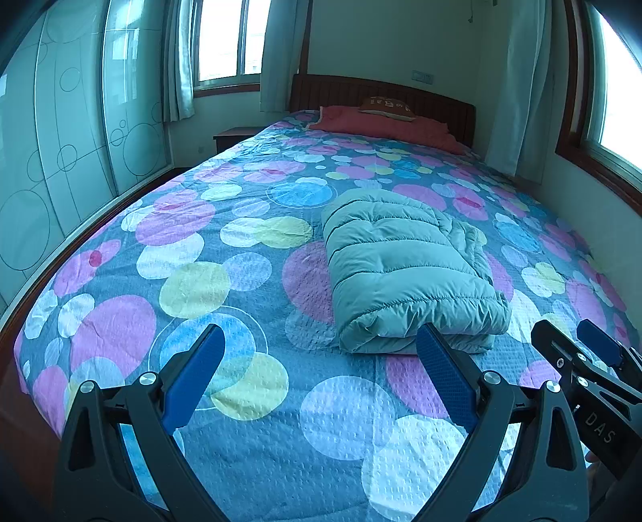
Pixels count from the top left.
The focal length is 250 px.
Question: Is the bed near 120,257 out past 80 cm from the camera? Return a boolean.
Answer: false

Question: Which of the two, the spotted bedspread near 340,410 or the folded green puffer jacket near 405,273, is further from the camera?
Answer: folded green puffer jacket

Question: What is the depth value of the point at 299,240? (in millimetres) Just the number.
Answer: 411

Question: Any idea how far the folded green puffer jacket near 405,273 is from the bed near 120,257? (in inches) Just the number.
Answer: 17.6

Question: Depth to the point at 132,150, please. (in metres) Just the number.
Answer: 1.531

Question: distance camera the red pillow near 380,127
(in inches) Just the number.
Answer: 51.2

